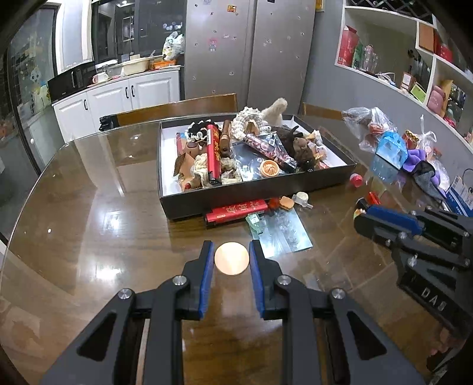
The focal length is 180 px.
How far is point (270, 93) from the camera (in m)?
1.165
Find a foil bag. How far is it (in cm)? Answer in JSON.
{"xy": [281, 234], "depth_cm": 21.2}
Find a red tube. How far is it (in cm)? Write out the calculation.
Location: (236, 211)
Opposite edges: (205, 218), (268, 205)
Apparent size = sqrt((268 - 205)^2 + (218 - 205)^2) = 64 px
Physical size ≈ 7.8 cm
Distance = focal length * physical size / apparent size = 180 * 7.8 / 64 = 21.9 cm
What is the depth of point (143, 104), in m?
1.325
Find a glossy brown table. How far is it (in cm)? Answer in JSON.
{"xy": [89, 222], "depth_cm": 19.8}
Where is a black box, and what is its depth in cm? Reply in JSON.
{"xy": [257, 194], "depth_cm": 22.3}
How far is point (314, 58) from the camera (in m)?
0.975
